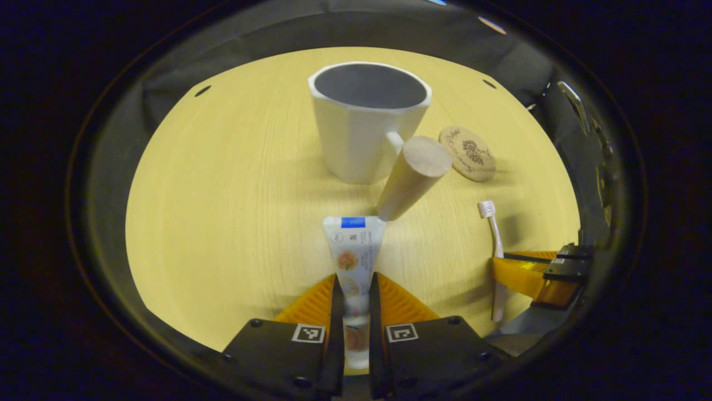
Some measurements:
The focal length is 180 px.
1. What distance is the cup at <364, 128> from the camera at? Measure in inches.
About 3.7 inches.
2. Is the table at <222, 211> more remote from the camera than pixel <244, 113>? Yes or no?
No.
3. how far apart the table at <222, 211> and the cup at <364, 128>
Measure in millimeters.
183 millimeters
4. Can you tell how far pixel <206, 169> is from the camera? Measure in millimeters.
It's roughly 177 millimeters from the lens.
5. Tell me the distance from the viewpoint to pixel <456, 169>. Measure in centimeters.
Around 19.3 centimeters.
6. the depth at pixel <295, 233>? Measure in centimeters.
I'd estimate 16.4 centimeters.
